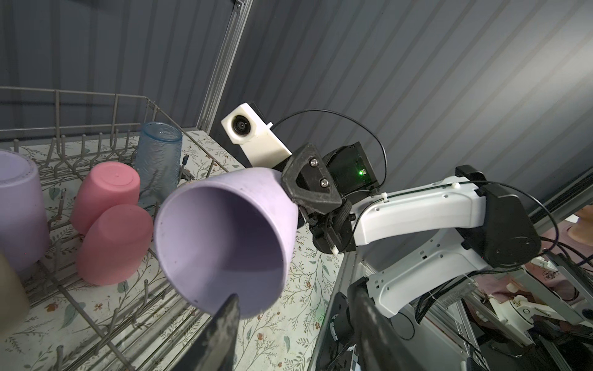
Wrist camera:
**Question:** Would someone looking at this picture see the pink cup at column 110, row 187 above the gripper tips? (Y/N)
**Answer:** Y.

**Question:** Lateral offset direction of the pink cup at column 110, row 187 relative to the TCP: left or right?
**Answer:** Left.

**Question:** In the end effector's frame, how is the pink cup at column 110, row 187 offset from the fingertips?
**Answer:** 26.7 cm left, 4.9 cm down and 21.0 cm forward.

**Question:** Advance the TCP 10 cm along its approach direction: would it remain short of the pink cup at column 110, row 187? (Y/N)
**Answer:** Y.

